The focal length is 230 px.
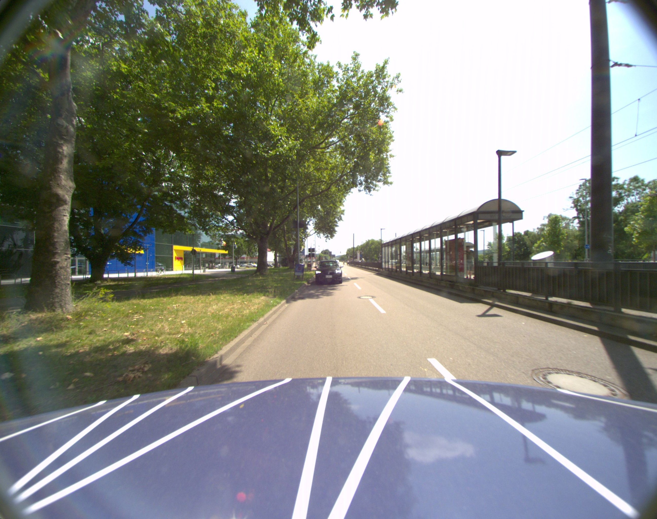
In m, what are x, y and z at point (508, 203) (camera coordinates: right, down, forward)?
(6.65, -2.18, 8.59)

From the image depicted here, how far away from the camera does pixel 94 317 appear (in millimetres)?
5570

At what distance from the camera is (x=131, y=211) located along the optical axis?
26.5 m

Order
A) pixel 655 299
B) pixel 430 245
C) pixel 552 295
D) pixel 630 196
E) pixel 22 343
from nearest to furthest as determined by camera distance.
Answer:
pixel 655 299 < pixel 22 343 < pixel 552 295 < pixel 430 245 < pixel 630 196

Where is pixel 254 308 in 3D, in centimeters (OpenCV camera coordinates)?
(-244, 149, 745)

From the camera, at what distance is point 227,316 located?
20.9 ft

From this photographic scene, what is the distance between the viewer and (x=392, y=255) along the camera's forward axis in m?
21.1

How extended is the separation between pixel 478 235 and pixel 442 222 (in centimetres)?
315

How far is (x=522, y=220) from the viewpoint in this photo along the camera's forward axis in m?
8.60

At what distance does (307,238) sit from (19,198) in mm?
34166

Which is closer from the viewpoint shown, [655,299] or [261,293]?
[655,299]

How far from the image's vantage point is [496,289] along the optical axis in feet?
24.7

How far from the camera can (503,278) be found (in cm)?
722

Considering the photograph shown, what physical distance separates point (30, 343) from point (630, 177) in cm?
6868

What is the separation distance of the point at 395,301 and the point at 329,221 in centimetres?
3078

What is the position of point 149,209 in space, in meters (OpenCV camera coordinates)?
(-19.42, -5.69, 24.84)

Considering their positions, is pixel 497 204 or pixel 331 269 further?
pixel 331 269

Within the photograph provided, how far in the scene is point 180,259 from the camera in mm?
48157

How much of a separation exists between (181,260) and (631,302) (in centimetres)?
5747

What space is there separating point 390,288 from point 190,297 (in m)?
9.75

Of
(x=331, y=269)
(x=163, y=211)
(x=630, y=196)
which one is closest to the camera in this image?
(x=331, y=269)

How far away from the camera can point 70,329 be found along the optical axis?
5014mm

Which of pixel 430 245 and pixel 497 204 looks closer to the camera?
pixel 497 204
